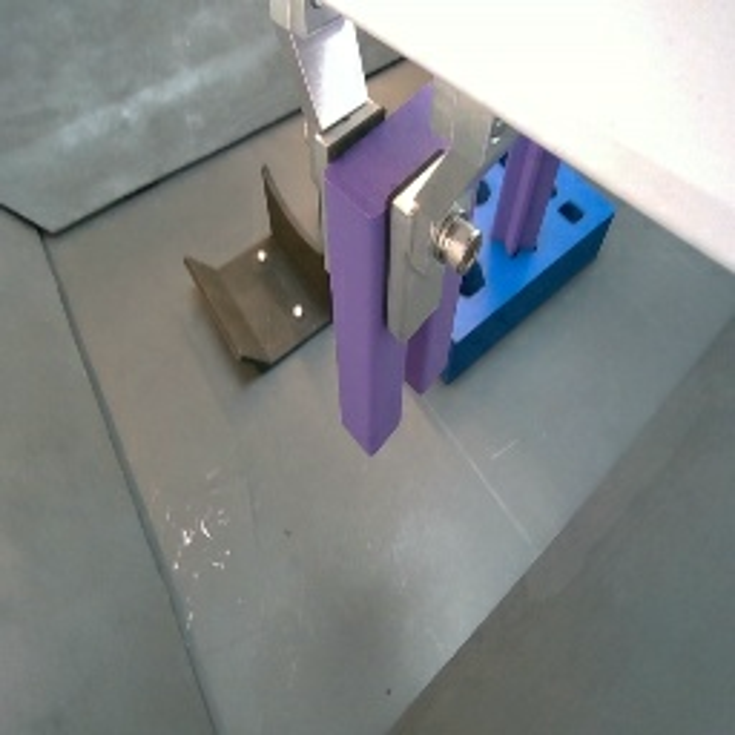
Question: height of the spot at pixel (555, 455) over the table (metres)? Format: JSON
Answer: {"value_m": 0.000}

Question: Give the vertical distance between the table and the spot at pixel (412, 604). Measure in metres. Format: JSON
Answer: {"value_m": 0.000}

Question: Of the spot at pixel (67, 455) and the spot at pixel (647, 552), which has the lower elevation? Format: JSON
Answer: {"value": "spot at pixel (67, 455)"}

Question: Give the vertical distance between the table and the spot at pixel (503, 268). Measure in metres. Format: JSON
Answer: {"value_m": 0.049}

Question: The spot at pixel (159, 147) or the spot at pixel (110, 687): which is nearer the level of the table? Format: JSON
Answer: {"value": "spot at pixel (159, 147)"}

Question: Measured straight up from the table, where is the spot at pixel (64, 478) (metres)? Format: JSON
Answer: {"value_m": 0.044}

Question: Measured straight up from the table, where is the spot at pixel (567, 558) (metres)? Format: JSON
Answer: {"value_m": 0.025}

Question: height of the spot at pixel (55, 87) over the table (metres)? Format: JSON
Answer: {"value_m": 0.084}

